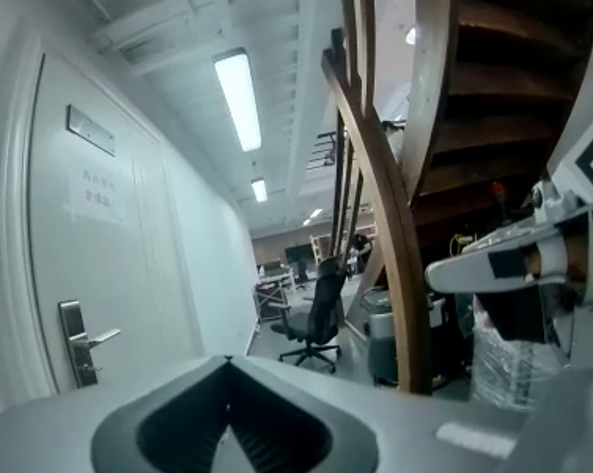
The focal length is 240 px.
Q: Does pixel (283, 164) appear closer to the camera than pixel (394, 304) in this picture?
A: no
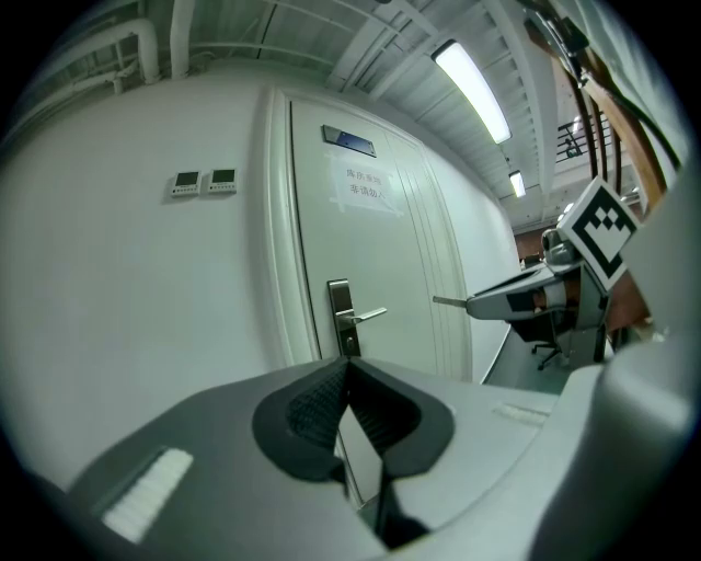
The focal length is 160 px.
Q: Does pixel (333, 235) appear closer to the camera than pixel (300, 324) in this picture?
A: no
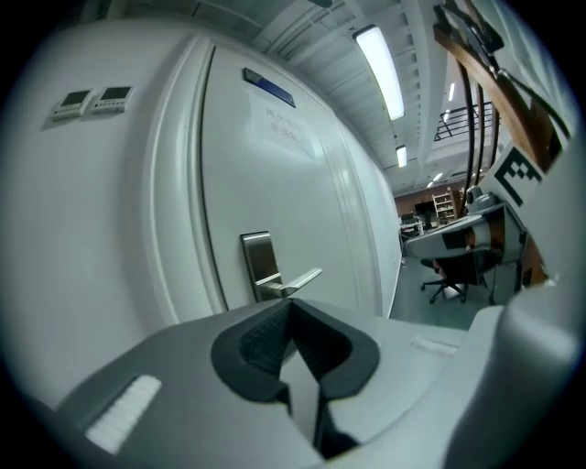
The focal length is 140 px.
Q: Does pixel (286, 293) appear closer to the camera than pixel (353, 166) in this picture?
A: yes
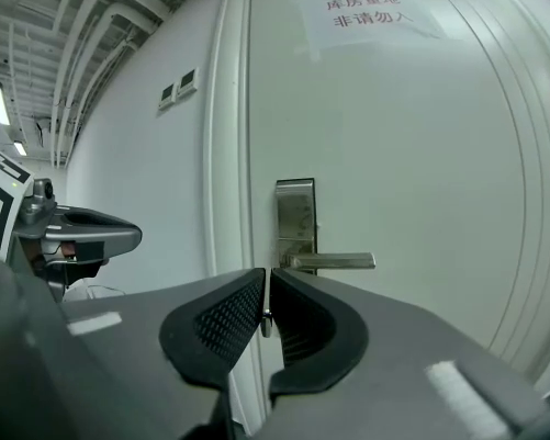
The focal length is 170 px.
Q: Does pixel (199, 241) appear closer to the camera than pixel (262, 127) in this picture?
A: no
